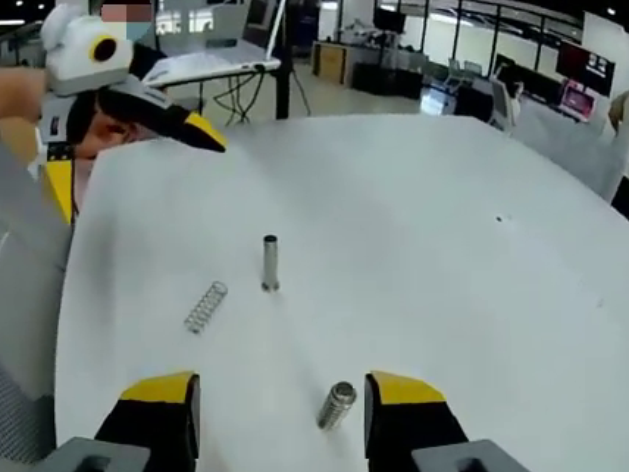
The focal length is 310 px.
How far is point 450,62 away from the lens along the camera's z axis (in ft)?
14.23

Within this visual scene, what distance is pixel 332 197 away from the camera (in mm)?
428

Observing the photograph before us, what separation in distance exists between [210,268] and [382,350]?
181mm

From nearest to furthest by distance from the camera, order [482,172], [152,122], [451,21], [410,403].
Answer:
[410,403]
[152,122]
[482,172]
[451,21]

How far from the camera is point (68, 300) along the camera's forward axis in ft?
0.76

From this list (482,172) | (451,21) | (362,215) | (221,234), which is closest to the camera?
(221,234)

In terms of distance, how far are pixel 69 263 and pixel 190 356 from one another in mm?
197

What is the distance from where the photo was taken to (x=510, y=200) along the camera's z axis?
50.2 centimetres

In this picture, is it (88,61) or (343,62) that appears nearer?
(88,61)

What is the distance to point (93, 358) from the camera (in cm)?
19.4

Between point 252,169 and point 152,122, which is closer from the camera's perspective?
point 152,122

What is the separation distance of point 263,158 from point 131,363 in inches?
15.75

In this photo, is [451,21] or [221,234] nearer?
[221,234]

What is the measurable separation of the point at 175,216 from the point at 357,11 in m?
6.13

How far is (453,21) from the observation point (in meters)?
3.98

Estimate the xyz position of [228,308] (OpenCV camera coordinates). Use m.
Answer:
(-0.074, 0.063, 0.260)

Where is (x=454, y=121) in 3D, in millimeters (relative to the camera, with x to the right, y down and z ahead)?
(478, -378, 919)

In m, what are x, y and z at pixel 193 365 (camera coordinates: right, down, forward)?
(-0.090, 0.099, 0.210)

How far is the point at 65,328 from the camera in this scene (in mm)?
207

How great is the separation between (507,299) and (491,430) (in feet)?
0.53

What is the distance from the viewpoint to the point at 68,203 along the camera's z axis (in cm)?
17.1

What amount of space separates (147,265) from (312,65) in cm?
571.0

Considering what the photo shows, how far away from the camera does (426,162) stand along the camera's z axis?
57.6cm
